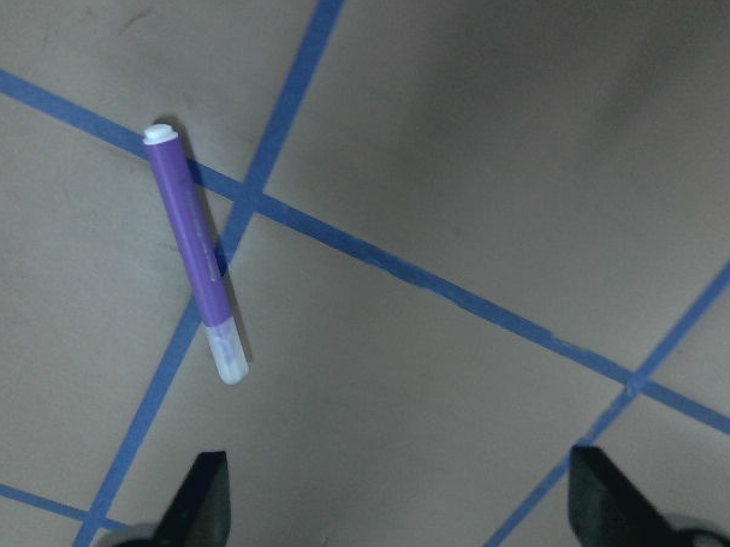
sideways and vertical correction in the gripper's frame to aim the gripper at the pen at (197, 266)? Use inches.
left 3.5 in, then up 1.7 in
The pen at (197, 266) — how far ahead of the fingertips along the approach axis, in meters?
0.114 m
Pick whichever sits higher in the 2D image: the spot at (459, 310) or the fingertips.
the spot at (459, 310)
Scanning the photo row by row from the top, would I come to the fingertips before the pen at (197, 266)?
no
